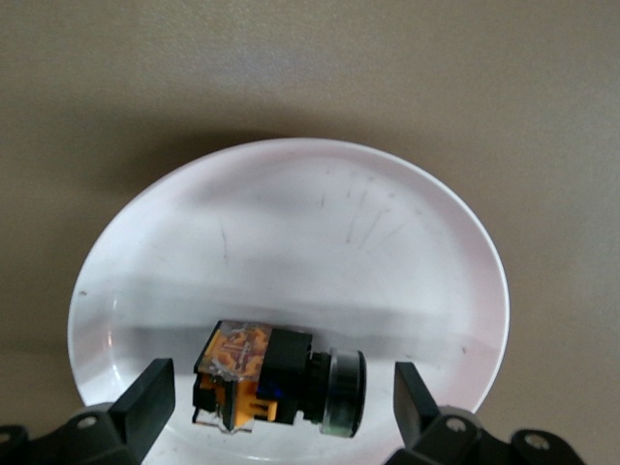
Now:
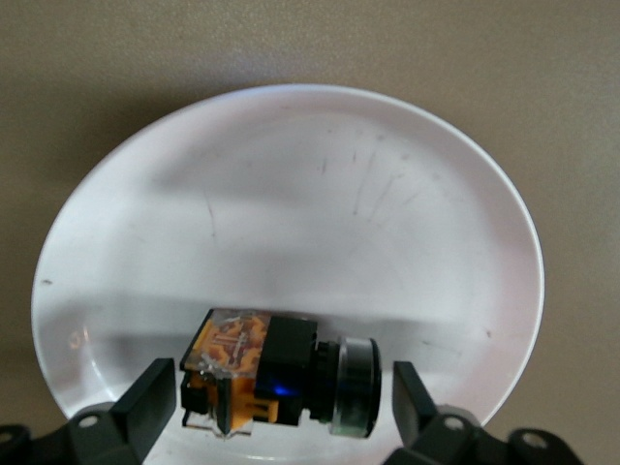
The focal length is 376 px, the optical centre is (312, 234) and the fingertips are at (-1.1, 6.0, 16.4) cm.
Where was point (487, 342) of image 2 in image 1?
[462, 357]
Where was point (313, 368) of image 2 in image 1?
[307, 374]
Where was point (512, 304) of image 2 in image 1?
[484, 325]
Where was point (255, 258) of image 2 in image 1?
[260, 276]
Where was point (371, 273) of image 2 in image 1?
[361, 293]
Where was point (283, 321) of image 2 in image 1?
[282, 333]
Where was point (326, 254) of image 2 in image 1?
[322, 275]
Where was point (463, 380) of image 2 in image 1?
[442, 390]
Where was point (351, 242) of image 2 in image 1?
[344, 265]
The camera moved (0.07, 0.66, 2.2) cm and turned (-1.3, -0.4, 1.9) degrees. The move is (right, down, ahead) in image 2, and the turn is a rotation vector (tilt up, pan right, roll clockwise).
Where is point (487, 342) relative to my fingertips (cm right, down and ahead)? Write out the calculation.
In image 1: (462, 357)
Lens distortion: small
With the camera's turn undone = (462, 357) rotated by (1.3, 0.4, -1.9) degrees = (468, 343)
Disparity in x = 468 - 487 = -19 px
Pixels from centre = 468 - 312 = 156 px
Depth = (focal length * move right - pixels from centre * move ahead) / disparity = (376 * 0.07 - 156 * 2.2) / (-19) = (26.32 - 343.2) / (-19) = -316.88 / (-19) = 16.7 cm
Right of the camera ~ 7.9 cm
Down from the camera ~ 4.9 cm
Offset = (right, down, depth) - fingertips = (7.9, 4.9, 16.7) - (-1.1, 6.0, 16.4) = (9.0, -1.1, 0.3) cm
Would closing now pinch that exact spot? no
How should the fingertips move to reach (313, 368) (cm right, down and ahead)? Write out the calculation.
In image 1: (307, 374)
Lens distortion: small
With the camera's turn undone = (307, 374) rotated by (1.3, 0.4, -1.9) degrees = (314, 364)
Disparity in y = 364 - 368 = -4 px, too small to triangulate
Depth ~ 12.9 cm
Right of the camera = (x - centre x) * depth / focal length = (313 - 312) * 12.9 / 376 = 0.0 cm
Down from the camera = (y - centre y) * depth / focal length = (368 - 234) * 12.9 / 376 = 4.6 cm
Offset = (right, down, depth) - fingertips = (0.0, 4.6, 12.9) - (-1.1, 6.0, 16.4) = (1.1, -1.4, -3.5) cm
Would closing now pinch that exact spot? maybe
